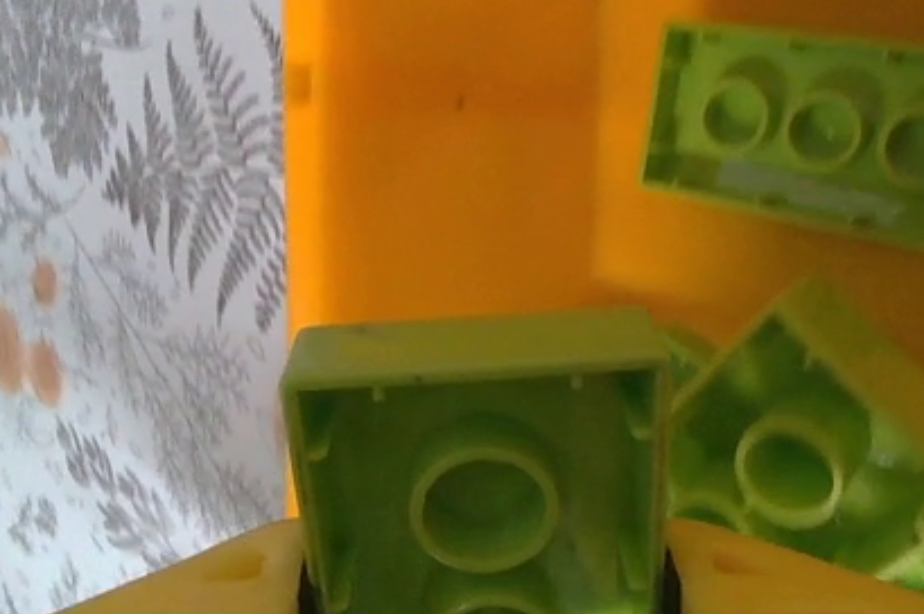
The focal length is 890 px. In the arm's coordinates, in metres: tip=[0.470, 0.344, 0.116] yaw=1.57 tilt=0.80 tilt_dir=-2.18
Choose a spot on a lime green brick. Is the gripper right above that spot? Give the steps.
Lime green brick: at (477, 524)
Spot straight below the gripper: (490, 563)
Error right in the image ≈ 0.008 m
Error up in the image ≈ 0.008 m
Image right, in the arm's axes = (cos(yaw), sin(yaw)) = (cos(1.57), sin(1.57)) = (0.001, 1.000)
Image up, in the arm's axes = (-sin(yaw), cos(yaw)) = (-1.000, 0.001)
Move = error right * image right + error up * image up = 0.008 * (0.001, 1.000) + 0.008 * (-1.000, 0.001) = (-0.008, 0.008) m
New position = tip + move = (0.470, 0.344) + (-0.008, 0.008) = (0.462, 0.352) m
Distance to move = sqrt((-0.008)^2 + 0.008^2) = 0.011 m
Lined up (within 0.02 m)? 0.011 < 0.02, so yes
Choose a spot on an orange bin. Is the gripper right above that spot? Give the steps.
Orange bin: at (430, 25)
Spot straight below the gripper: (490, 563)
Error right in the image ≈ -0.041 m
Error up in the image ≈ 0.068 m
Image right, in the arm's axes = (cos(yaw), sin(yaw)) = (cos(1.57), sin(1.57)) = (0.001, 1.000)
Image up, in the arm's axes = (-sin(yaw), cos(yaw)) = (-1.000, 0.001)
Move = error right * image right + error up * image up = -0.041 * (0.001, 1.000) + 0.068 * (-1.000, 0.001) = (-0.068, -0.041) m
New position = tip + move = (0.470, 0.344) + (-0.068, -0.041) = (0.402, 0.303) m
Distance to move = sqrt((-0.068)^2 + (-0.041)^2) = 0.079 m
Lined up (within 0.02 m)? 0.079 >= 0.02, so no
